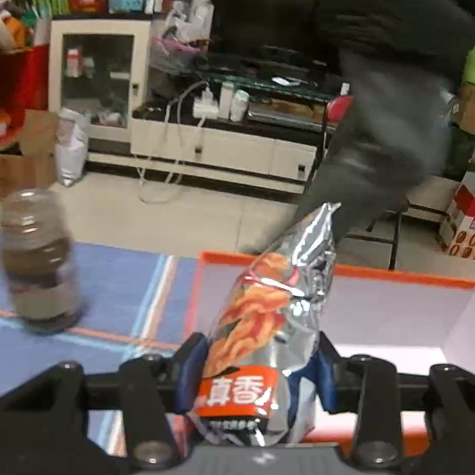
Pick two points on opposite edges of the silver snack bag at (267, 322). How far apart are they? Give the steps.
Actual size ≈ 3.7 cm
Edges: (219, 316), (319, 329)
Size in the image = √((319 - 219)² + (329 - 316)²) = 101 px
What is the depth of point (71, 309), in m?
0.34
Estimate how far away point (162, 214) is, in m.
1.35
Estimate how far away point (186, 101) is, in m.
1.44
